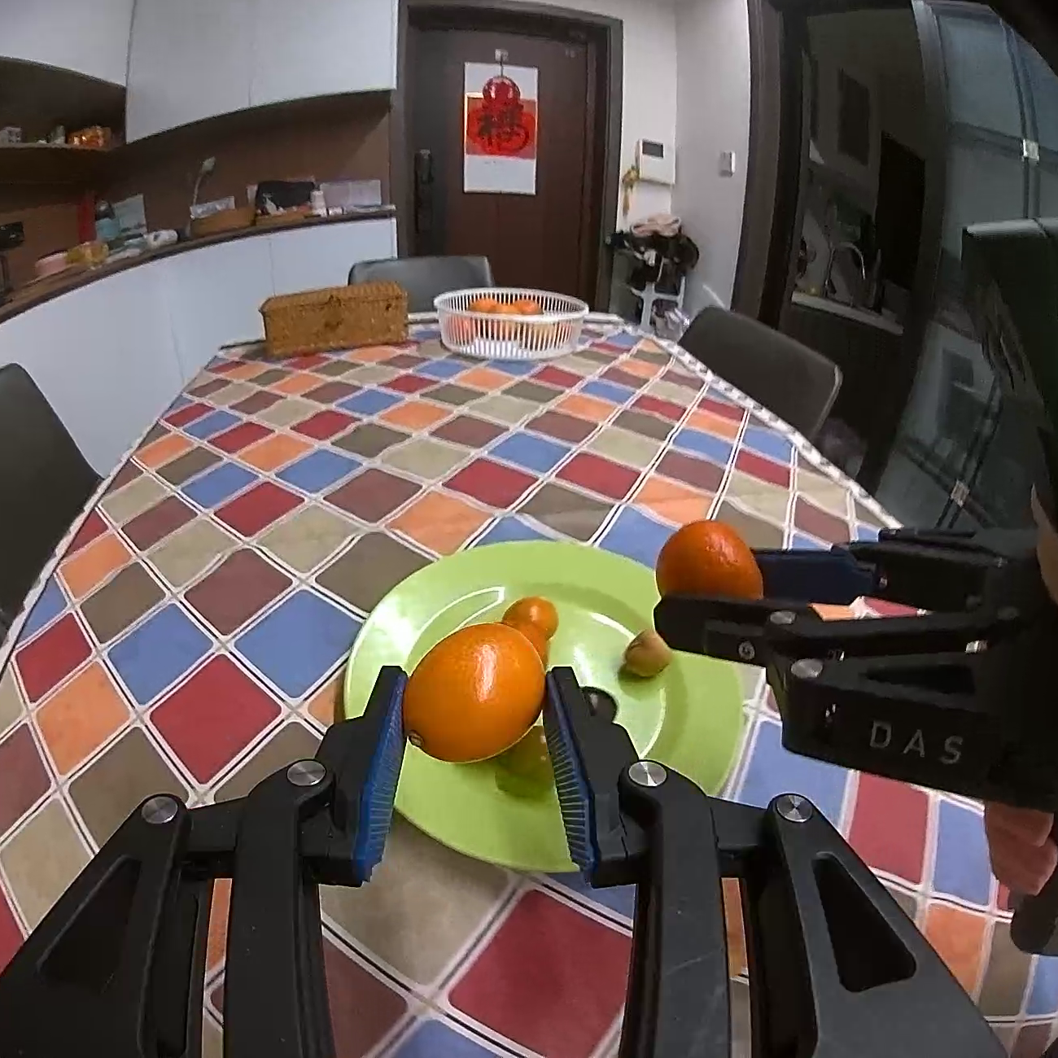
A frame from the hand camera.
Question: If a gripper can open just wide enough to grasp the glossy orange at (474, 696), can it open wide enough to grasp the wicker box at (365, 313)?
Answer: No

Question: Would a sticker reading 'bigger of the pair' be misplaced if it went on the glossy orange at (474, 696) rather than the wicker box at (365, 313)?
Answer: Yes

